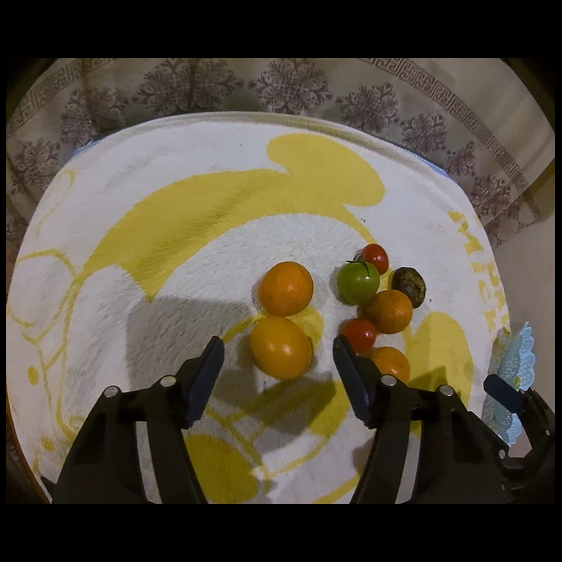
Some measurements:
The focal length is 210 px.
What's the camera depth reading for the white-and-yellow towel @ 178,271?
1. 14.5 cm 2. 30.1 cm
1
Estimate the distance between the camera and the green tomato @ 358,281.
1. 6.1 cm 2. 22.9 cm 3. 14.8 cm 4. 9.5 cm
3
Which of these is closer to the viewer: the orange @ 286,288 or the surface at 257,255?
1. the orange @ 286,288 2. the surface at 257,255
1
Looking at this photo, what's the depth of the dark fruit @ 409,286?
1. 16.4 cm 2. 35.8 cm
1
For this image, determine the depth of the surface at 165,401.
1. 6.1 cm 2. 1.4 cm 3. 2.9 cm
1
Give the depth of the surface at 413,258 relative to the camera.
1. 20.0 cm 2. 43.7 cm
1
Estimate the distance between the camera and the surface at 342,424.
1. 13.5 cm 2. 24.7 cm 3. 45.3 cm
1
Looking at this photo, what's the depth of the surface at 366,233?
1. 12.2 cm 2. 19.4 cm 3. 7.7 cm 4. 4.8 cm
2
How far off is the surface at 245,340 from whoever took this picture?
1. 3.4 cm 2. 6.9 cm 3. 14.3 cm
3
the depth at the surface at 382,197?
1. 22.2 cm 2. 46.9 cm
1
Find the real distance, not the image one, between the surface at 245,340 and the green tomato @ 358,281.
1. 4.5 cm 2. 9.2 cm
2
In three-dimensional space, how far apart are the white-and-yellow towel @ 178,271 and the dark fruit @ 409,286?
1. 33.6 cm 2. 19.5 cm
2
